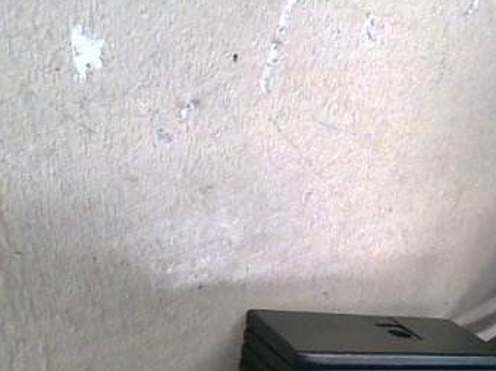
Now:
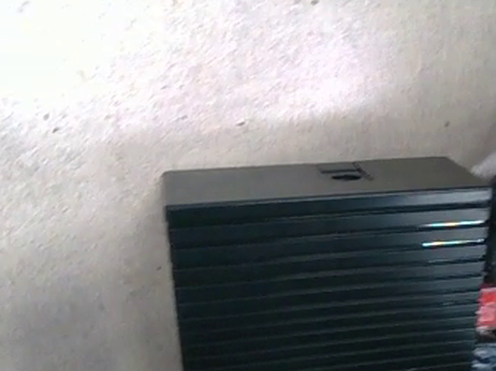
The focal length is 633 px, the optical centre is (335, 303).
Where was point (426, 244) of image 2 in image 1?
out of view
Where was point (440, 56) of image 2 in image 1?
[441, 243]
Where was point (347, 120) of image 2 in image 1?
[376, 283]
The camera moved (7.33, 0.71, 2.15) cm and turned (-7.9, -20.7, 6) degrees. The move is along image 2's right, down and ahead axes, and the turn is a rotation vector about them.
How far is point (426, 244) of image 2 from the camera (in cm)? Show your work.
Match in image 1: out of view, so can't triangulate
Depth by eye ≈ 12.8 cm
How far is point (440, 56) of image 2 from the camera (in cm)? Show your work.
Match in image 1: (441, 243)
Lens distortion: small
With the camera's turn undone = (441, 243) rotated by (7.9, 20.7, -6) degrees = (696, 111)
Disparity in x = 696 − 440 = 256 px
Pixels from centre = 696 − 335 = 361 px
Depth = (focal length × move right − pixels from centre × move ahead) ÷ disparity = (633 × 7.33 − 361 × 2.15) ÷ 256 = (4639.89 − 776.15) ÷ 256 = 3863.74 ÷ 256 = 15.1 cm
